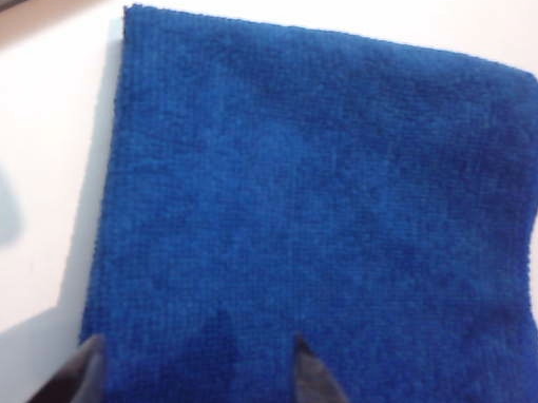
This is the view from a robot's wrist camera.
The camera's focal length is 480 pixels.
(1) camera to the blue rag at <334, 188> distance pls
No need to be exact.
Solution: It's roughly 156mm from the lens.
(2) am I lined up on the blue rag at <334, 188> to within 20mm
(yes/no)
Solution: no
